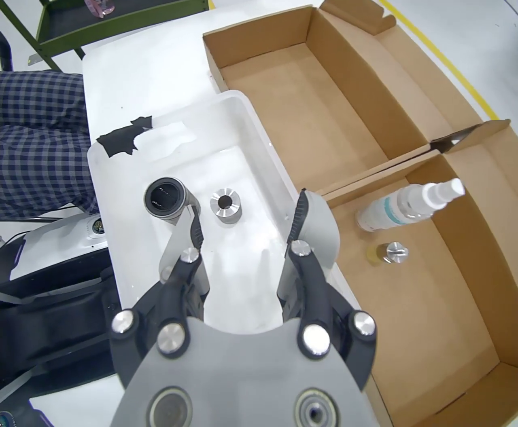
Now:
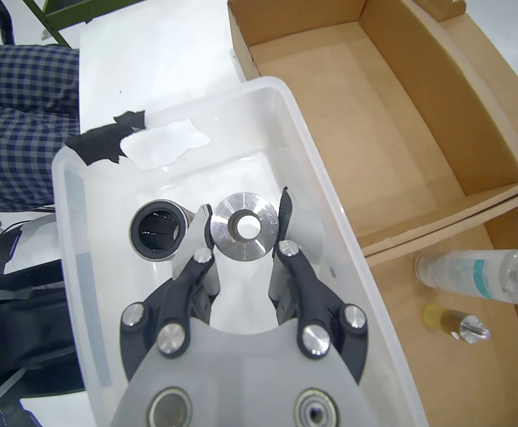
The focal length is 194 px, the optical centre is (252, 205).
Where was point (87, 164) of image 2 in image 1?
[109, 156]
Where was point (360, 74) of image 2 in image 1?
[307, 83]
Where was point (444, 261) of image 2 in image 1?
[369, 206]
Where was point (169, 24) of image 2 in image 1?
[157, 52]
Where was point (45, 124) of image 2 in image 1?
[52, 138]
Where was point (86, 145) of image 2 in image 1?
[110, 141]
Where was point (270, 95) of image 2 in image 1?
[235, 102]
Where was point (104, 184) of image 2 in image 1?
[119, 173]
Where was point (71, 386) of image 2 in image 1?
[80, 379]
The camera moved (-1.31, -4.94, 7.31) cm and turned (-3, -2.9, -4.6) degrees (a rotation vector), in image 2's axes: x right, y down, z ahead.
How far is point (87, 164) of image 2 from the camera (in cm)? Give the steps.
Same point in image 1: (109, 156)
Lens distortion: too large to triangulate
Depth ~ 16.3 cm
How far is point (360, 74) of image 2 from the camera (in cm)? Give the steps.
Same point in image 1: (307, 83)
Lens distortion: too large to triangulate
Depth ~ 25.3 cm
